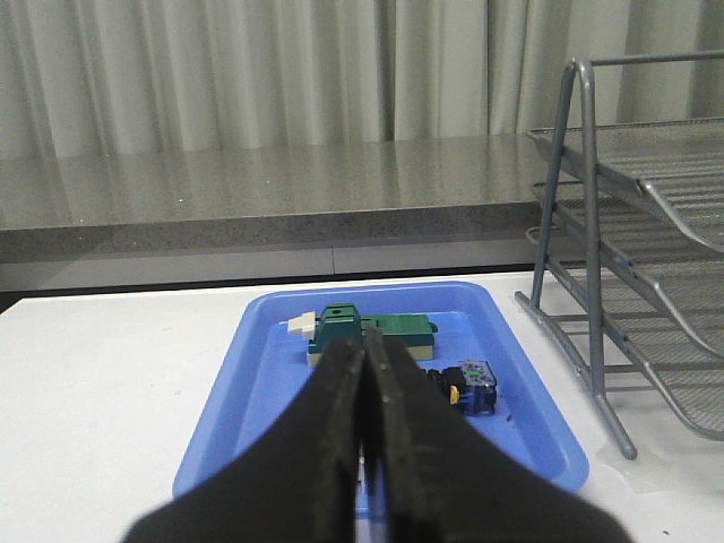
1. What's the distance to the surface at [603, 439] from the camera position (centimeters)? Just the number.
42.0
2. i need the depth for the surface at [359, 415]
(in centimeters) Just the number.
10.2
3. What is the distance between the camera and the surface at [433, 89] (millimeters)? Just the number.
1249
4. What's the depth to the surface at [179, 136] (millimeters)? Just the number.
1294
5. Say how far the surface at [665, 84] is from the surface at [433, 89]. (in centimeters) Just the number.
51.8
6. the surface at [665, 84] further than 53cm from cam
yes
